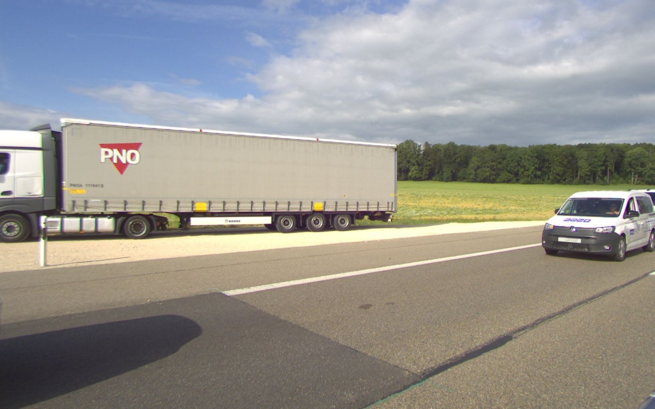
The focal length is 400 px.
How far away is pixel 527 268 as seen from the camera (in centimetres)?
845

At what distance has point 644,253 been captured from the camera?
35.0ft

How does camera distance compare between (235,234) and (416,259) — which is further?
(235,234)

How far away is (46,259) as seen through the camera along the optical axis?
9899 millimetres

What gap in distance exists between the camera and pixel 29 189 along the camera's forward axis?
45.0 feet

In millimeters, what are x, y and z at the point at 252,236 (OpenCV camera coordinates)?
(-2920, 1191, 15788)

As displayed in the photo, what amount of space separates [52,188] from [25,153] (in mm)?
1327

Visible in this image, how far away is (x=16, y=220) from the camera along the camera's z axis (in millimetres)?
13596

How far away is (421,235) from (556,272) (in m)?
8.29

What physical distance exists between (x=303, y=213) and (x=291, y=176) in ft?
5.42

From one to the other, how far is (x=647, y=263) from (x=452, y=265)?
15.1 feet

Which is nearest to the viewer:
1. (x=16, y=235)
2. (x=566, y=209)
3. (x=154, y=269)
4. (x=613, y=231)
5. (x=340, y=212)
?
(x=154, y=269)

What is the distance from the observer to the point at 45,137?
13867 millimetres

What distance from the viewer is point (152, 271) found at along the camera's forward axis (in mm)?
8119

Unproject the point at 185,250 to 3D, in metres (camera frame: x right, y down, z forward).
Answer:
(-4.04, 1.25, 11.59)

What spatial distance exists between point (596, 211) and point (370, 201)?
30.8 ft

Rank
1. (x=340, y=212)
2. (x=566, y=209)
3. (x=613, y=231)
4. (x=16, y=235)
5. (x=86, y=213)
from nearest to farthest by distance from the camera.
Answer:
(x=613, y=231) → (x=566, y=209) → (x=16, y=235) → (x=86, y=213) → (x=340, y=212)

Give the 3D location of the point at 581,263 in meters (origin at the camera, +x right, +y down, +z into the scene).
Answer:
(5.98, 1.33, 9.20)

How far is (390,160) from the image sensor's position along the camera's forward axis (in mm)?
19260

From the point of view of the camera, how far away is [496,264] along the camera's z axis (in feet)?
29.5

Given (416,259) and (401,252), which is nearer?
(416,259)

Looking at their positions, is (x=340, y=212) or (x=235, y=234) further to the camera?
(x=340, y=212)

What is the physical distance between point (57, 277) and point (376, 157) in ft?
45.9
